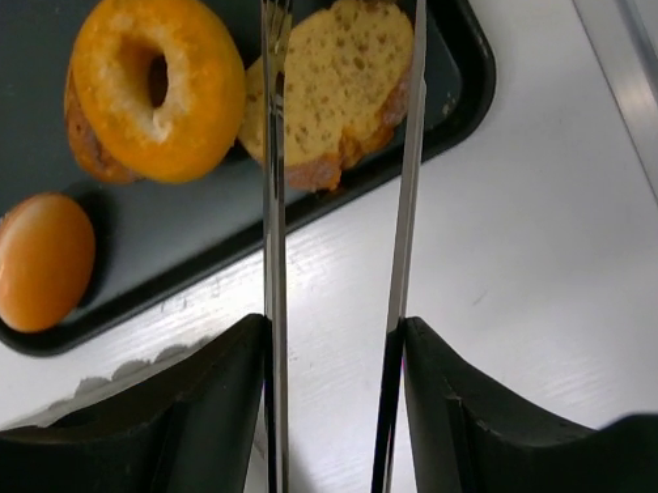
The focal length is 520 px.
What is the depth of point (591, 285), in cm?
29.7
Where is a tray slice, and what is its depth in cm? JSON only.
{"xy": [342, 76], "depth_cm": 26.8}
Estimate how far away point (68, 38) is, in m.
0.306
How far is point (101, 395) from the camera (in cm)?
33.9
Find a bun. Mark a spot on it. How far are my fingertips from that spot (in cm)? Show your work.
Where the fingertips would meet: at (332, 327), depth: about 14.9 cm
Bun: at (41, 259), depth: about 28.9 cm
Forward = object depth - fingertip depth = 28.9 - 14.9 = 14.0 cm
Right of the fingertips: about -17.1 cm
Down from the fingertips: about -2.0 cm
Distance = sqrt(forward^2 + right^2 + down^2) = sqrt(14.0^2 + (-17.1)^2 + (-2.0)^2) = 22.2 cm
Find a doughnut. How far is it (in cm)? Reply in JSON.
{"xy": [156, 76], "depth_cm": 26.3}
